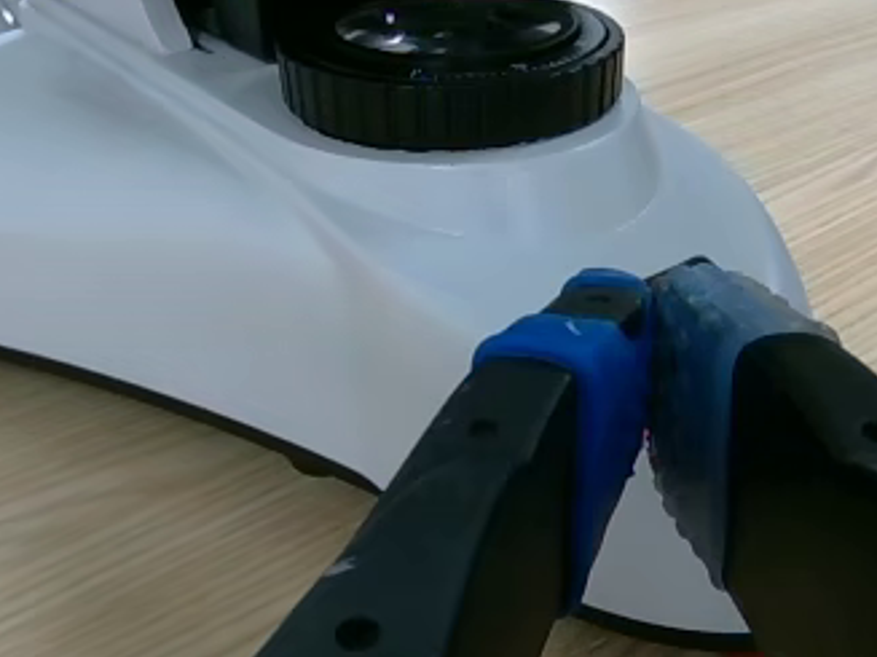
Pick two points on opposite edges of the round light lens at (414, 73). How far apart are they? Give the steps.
Physical size ≈ 6.1 cm
Opposite edges: (281, 79), (624, 64)
Size in the image = √((624 − 281)² + (79 − 64)²) = 343 px
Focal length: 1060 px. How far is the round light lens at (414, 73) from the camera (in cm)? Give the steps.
Depth = focal length × physical size / size in the image = 1060 × 6.1 / 343 = 18.9 cm
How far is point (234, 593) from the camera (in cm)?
19.2
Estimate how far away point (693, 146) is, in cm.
20.6
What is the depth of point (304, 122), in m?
0.19
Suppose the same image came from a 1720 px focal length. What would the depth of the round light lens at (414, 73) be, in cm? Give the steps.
Depth = focal length × physical size / size in the image = 1720 × 6.1 / 343 = 30.6 cm
